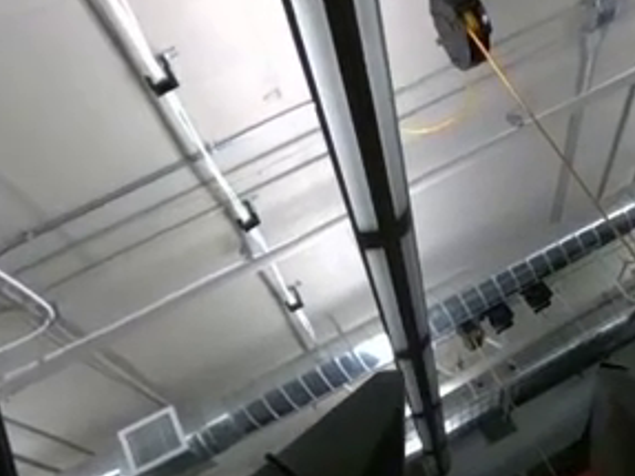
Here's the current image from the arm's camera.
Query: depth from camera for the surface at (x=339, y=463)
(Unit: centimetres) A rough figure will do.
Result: 7 centimetres
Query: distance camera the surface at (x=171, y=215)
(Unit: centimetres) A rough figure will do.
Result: 297 centimetres
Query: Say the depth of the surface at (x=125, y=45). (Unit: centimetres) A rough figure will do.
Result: 229 centimetres
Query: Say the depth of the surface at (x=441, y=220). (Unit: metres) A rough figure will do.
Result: 3.70 metres
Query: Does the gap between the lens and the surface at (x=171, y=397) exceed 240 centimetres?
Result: yes
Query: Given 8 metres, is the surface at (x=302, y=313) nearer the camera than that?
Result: yes
